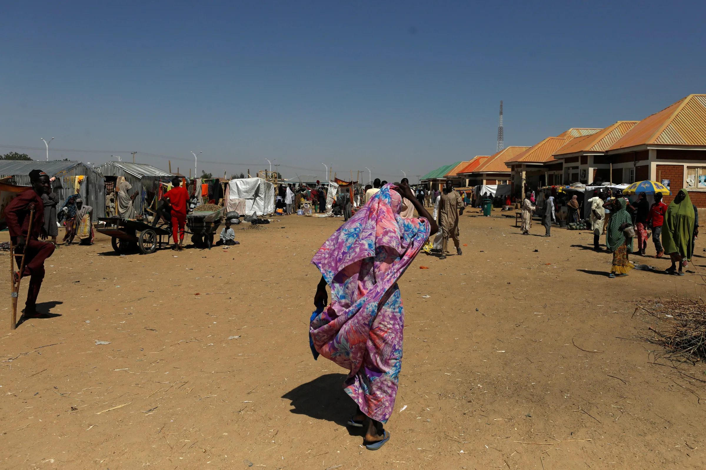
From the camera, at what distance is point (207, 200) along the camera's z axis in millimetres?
25812

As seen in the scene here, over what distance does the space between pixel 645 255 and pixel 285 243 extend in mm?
9274

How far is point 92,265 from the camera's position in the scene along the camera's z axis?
10383 mm

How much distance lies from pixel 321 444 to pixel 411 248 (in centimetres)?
140

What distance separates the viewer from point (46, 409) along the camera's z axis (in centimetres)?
374

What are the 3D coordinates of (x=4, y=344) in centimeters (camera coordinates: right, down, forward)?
(-354, 112, 515)

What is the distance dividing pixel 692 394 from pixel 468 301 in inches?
133

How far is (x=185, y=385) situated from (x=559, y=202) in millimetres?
22178

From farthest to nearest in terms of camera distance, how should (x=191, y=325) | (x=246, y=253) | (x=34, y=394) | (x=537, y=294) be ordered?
(x=246, y=253) → (x=537, y=294) → (x=191, y=325) → (x=34, y=394)

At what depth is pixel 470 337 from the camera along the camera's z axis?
219 inches

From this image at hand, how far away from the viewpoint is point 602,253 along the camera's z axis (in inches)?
491

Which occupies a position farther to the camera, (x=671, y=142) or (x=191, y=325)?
(x=671, y=142)

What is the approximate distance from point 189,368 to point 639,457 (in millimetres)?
3564

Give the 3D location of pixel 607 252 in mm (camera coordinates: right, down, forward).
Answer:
(6353, 437, 12664)

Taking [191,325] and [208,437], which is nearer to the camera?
[208,437]

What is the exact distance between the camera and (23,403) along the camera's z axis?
384 centimetres

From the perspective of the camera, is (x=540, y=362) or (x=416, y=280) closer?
(x=540, y=362)

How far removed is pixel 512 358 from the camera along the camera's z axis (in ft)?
15.9

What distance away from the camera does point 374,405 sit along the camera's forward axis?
3217 mm

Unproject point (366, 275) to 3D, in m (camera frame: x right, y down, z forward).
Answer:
(0.08, 0.26, 3.19)

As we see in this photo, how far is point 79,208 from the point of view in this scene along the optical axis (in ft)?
44.8

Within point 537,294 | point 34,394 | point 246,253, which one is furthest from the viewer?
point 246,253

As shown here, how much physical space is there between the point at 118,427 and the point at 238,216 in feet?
59.6
